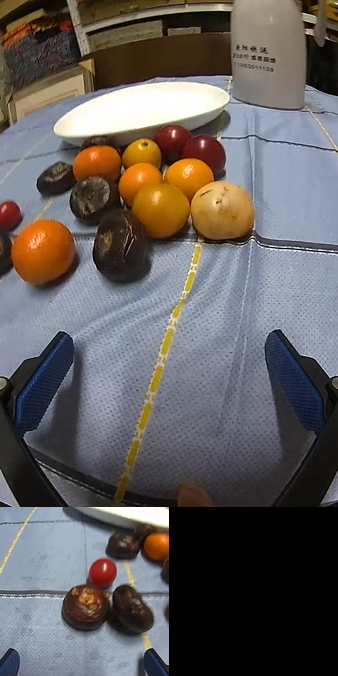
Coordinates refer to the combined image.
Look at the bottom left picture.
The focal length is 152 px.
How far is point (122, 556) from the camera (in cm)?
18.0
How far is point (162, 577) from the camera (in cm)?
17.7
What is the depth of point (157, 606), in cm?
15.1
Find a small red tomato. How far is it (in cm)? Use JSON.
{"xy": [102, 570], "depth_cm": 14.1}
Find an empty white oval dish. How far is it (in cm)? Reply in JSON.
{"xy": [123, 508], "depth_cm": 30.0}
